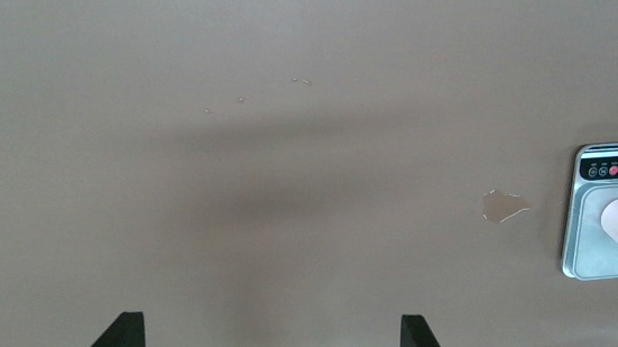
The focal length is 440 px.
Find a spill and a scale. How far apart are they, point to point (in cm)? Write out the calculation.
Spill: pixel (501, 206), depth ≈ 61.8 cm
Scale: pixel (610, 233), depth ≈ 56.8 cm
Difference in the image plane ≈ 12.6 cm
Depth difference = 61.8 − 56.8 = 5.0 cm
Straight-line distance = √(difference in the image plane² + depth difference²) = √(12.6² + 5.0²) = 13.6 cm
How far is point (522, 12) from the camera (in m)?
0.540
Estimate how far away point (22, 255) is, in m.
0.604
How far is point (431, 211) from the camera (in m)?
0.615
